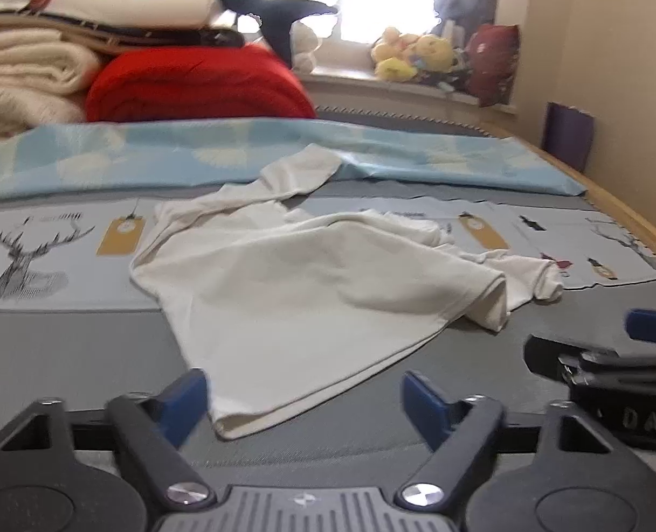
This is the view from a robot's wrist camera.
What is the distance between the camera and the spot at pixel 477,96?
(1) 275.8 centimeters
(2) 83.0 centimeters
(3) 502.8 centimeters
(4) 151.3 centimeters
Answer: 4
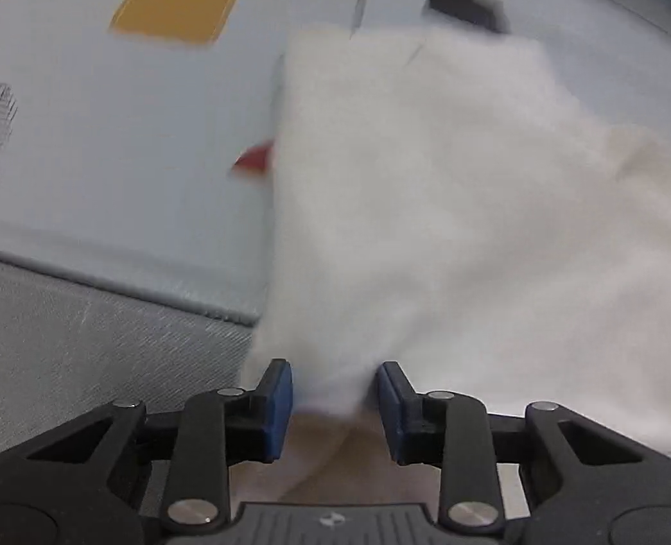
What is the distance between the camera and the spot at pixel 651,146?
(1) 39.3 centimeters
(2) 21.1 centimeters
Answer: 2
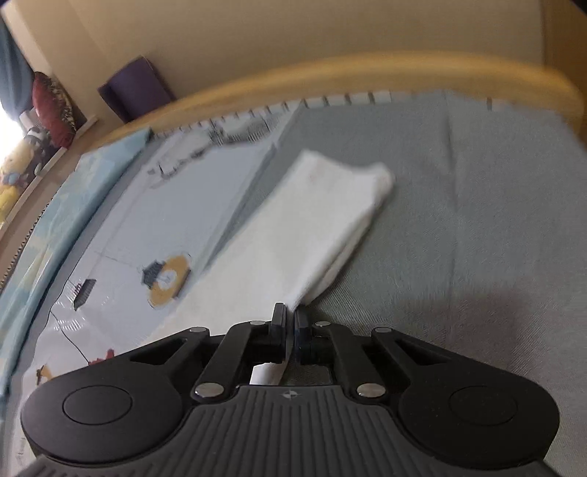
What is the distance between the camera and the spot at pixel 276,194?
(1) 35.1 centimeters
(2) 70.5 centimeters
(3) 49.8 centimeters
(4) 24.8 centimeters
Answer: 4
